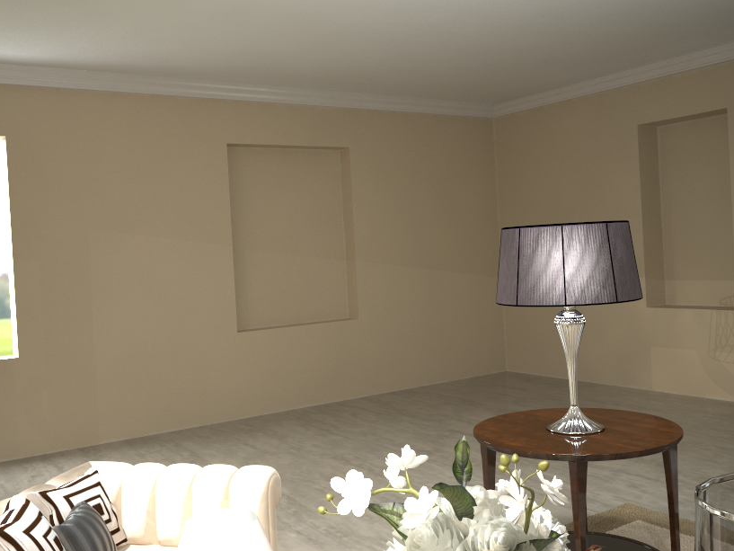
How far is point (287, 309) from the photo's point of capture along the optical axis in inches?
237

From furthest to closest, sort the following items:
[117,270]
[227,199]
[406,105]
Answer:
[406,105]
[227,199]
[117,270]

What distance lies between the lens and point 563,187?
6.40 m

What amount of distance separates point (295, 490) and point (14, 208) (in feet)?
8.12

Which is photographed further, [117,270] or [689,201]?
[689,201]

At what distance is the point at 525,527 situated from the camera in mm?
1288

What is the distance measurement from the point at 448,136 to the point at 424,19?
2.49m

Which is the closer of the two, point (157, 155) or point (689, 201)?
point (157, 155)

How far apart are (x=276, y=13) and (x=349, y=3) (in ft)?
1.30

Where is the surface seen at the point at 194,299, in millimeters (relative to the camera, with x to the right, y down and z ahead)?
(-1180, 165, 5441)

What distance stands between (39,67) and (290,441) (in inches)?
108

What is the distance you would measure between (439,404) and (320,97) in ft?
8.01

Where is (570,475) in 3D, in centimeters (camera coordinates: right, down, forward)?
(61, 59, 238)

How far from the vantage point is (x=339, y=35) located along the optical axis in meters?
4.50

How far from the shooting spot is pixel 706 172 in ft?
18.4

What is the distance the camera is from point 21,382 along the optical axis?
4.82 metres

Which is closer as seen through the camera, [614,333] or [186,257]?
[186,257]

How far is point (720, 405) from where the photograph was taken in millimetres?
5215

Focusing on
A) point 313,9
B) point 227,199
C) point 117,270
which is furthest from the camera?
point 227,199

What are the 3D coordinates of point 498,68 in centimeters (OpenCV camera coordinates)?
(92, -146, 558)

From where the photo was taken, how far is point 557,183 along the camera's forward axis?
21.2 ft

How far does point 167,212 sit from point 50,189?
757 millimetres

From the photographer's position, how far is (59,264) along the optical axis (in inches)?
195
